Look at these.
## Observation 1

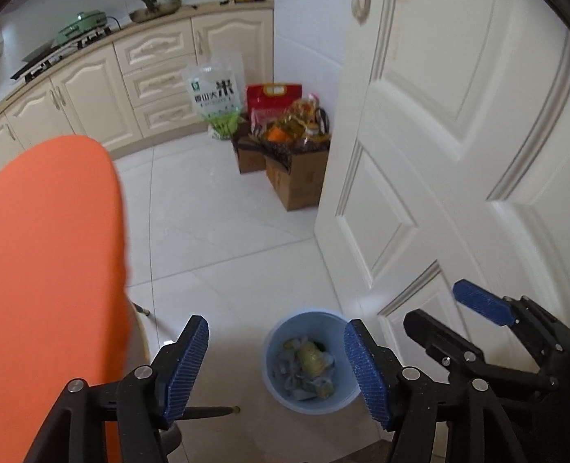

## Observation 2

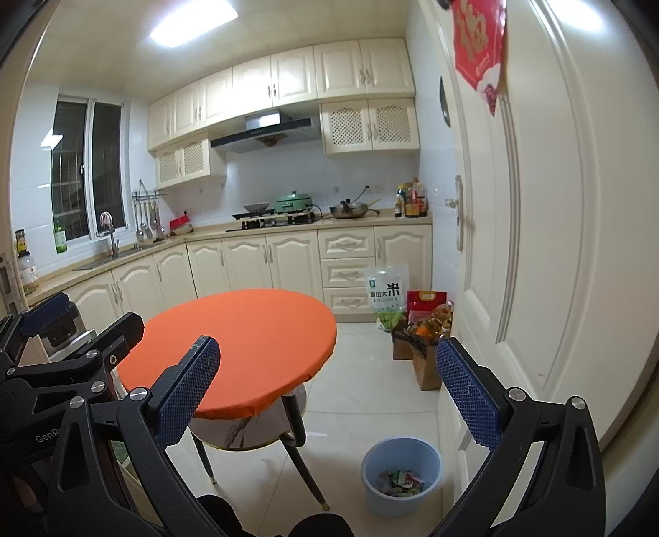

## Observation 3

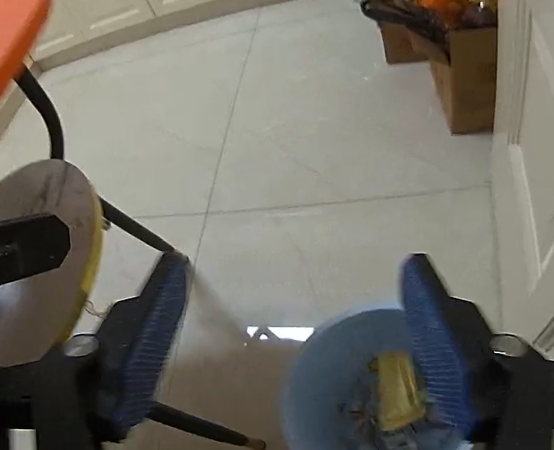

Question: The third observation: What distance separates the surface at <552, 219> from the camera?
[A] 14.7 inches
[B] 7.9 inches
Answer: A

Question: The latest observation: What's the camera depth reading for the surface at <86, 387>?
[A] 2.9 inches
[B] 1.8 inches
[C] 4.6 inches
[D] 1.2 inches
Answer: A

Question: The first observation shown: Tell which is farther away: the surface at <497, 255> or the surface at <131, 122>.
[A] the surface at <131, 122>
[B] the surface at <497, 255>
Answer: A

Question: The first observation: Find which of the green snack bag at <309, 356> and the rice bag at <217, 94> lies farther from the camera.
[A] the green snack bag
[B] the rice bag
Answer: B

